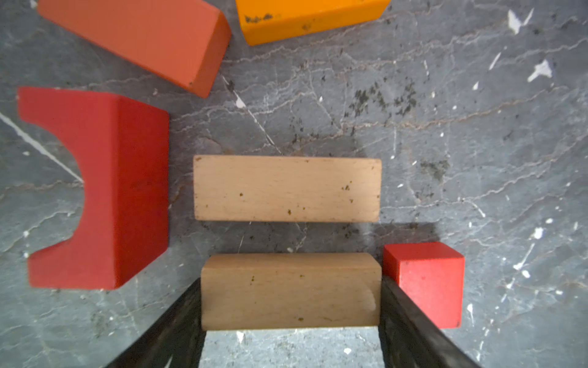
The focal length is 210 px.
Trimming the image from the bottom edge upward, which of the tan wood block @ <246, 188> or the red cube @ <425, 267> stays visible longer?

the tan wood block

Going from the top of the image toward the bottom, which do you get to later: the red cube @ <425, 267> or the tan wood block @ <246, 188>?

the red cube

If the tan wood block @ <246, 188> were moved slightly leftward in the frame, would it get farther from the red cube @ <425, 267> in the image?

yes

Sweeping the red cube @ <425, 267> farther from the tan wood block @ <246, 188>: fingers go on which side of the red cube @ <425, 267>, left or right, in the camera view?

left

